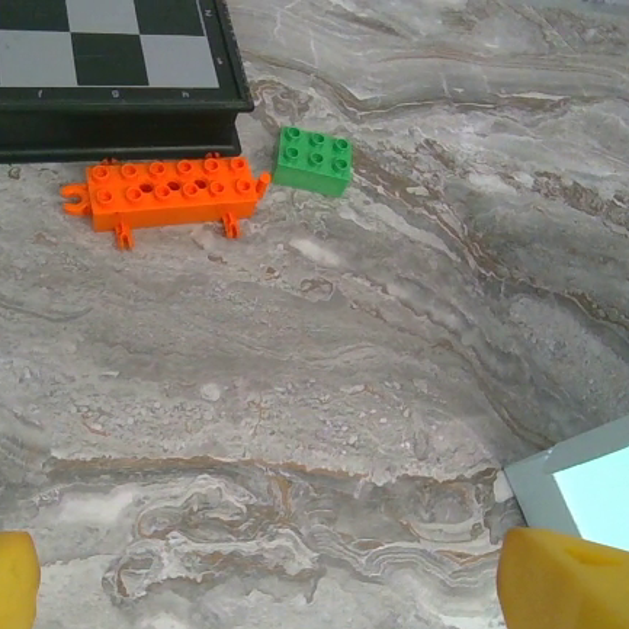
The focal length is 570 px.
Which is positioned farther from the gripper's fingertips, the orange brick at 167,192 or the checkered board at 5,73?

checkered board

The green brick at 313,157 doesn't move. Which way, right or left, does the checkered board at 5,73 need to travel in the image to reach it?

right

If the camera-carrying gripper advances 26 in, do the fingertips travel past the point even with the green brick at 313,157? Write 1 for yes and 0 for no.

1

